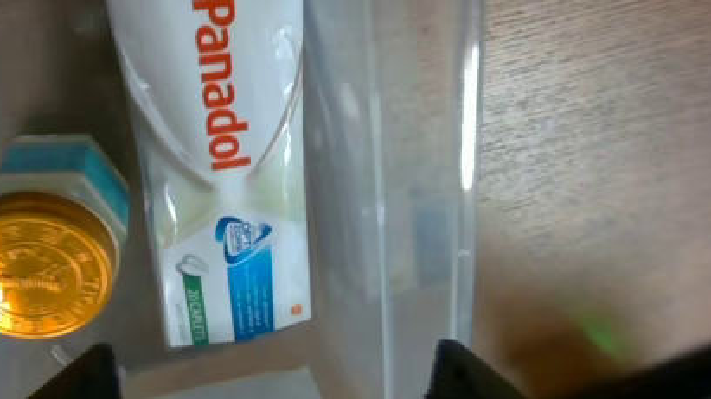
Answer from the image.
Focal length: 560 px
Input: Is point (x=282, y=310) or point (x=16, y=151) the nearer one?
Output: Point (x=16, y=151) is the nearer one.
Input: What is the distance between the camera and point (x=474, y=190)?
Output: Its depth is about 9.6in.
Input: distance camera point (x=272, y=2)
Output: Somewhere near 5.8in.
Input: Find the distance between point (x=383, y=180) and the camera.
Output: Maybe 8.8in.
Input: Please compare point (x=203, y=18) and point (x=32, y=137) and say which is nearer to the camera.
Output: Point (x=203, y=18) is closer to the camera.
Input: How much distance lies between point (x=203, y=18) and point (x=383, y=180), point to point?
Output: Approximately 4.1in.
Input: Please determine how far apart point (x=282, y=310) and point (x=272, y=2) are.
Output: Just about 4.4in.
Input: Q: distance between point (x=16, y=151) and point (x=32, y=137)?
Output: They're about 0.4in apart.
